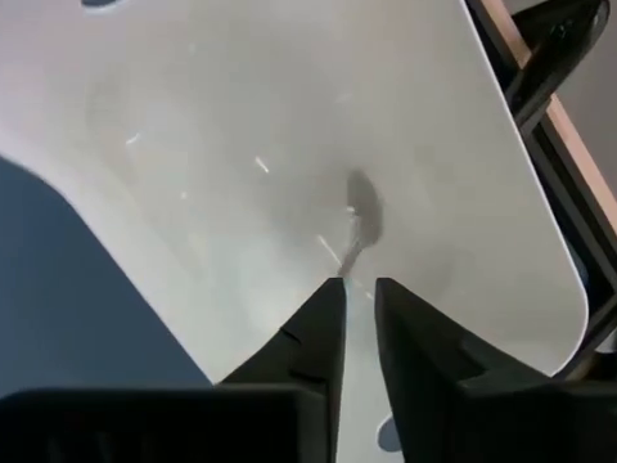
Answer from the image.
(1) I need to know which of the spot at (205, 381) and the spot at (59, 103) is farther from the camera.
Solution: The spot at (205, 381).
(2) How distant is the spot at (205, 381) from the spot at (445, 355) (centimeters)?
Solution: 17.5 cm.
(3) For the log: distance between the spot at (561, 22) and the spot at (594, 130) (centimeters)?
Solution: 72.8 cm.
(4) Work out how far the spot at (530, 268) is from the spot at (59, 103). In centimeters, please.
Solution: 18.4 cm.
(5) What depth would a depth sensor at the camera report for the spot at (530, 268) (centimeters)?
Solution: 16.8 cm.
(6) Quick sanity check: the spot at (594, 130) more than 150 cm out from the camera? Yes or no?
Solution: No.
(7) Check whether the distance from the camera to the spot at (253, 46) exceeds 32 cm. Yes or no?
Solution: No.
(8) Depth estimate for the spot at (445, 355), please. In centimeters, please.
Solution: 6.5 cm.
